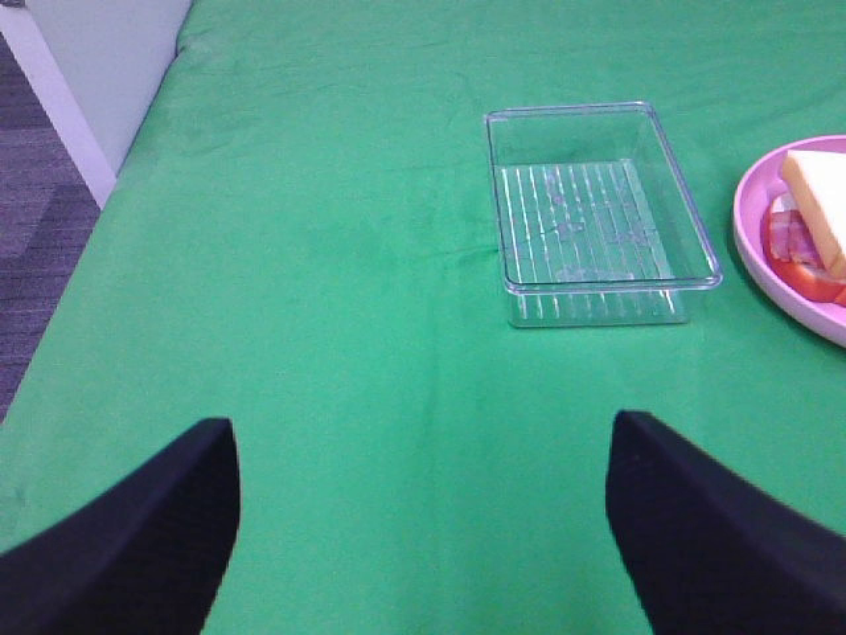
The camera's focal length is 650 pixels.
The lateral shift required before the jaws line up with the cheese is 27.4 cm right.
